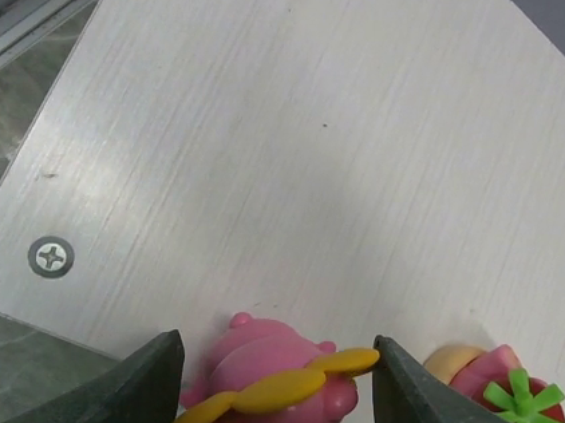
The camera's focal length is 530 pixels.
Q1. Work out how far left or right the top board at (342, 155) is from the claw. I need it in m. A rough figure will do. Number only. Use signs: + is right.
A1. +0.02

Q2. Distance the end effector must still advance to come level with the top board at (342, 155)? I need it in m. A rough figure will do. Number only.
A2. 0.07

